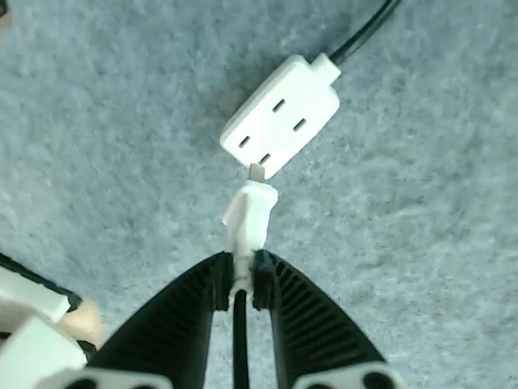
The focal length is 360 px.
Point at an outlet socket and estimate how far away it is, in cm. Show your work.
Pixel: (281, 121)
Opposite edges: (238, 159), (334, 64)
Apparent size = sqrt((334 - 238)^2 + (159 - 64)^2) = 135 px
True size: about 5.6 cm
Distance from the camera = focal length * true size / apparent size = 360 * 5.6 / 135 = 14.9 cm
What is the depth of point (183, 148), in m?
0.181
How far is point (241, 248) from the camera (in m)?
0.122
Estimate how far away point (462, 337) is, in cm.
22.6
